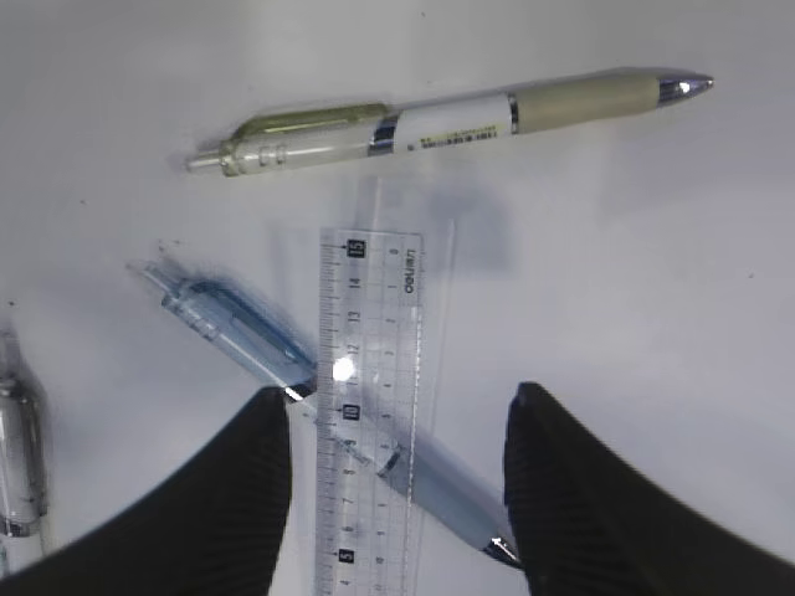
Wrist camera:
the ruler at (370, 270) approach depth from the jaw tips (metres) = 0.055
